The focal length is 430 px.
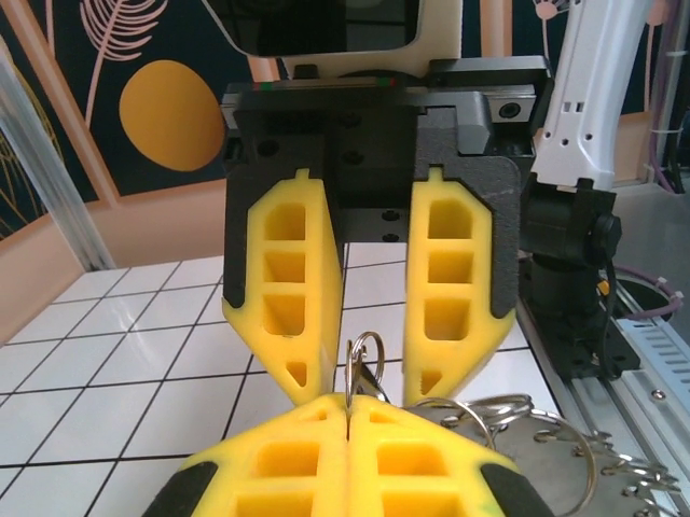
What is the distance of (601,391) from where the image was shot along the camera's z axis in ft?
1.200

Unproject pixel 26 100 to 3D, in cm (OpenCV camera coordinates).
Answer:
(-52.8, -26.8, 70.5)

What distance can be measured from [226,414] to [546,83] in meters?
0.401

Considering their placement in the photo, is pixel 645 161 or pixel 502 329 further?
pixel 645 161

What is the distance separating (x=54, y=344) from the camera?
0.590 m

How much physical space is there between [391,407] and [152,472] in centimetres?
38.0

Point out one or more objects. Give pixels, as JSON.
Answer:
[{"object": "keyring", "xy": [360, 353]}]

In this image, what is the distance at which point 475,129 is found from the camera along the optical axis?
0.366 ft

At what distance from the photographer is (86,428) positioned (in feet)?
1.437

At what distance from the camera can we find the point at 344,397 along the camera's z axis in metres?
0.088

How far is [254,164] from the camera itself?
11.7cm

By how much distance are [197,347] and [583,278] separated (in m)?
0.435

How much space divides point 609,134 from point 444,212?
1.080 feet

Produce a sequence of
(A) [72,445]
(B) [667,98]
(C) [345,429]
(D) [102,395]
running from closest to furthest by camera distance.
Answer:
(C) [345,429]
(A) [72,445]
(D) [102,395]
(B) [667,98]

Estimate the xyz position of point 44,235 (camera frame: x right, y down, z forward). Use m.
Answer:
(-0.534, -0.046, 0.757)

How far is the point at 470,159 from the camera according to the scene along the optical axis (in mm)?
109

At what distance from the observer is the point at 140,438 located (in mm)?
414

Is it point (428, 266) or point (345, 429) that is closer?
point (345, 429)
